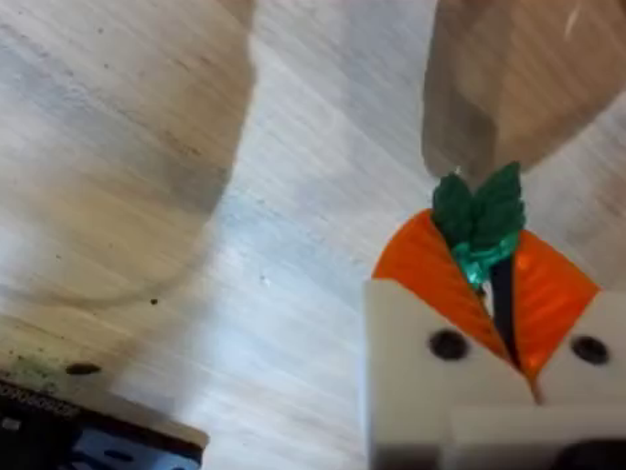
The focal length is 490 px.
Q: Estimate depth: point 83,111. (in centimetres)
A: 18.0
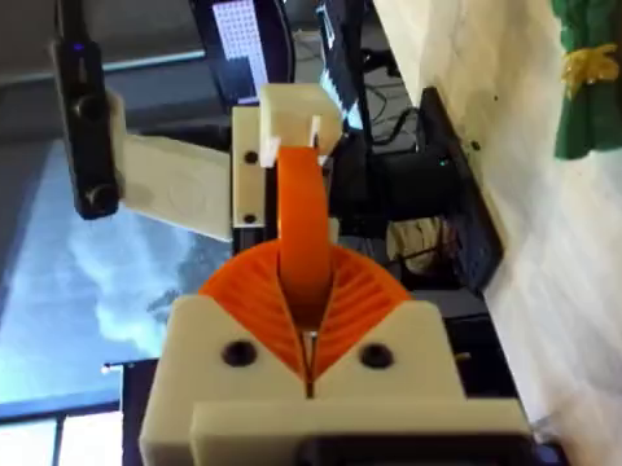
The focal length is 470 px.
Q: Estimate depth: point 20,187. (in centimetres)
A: 241.5
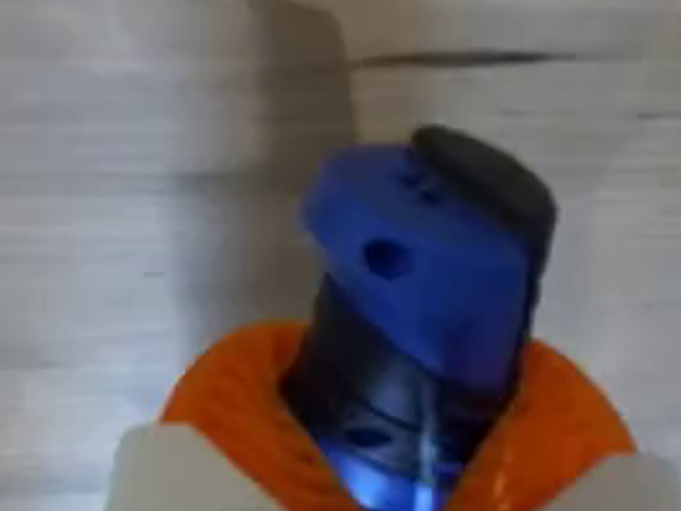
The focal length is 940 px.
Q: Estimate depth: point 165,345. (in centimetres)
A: 25.0
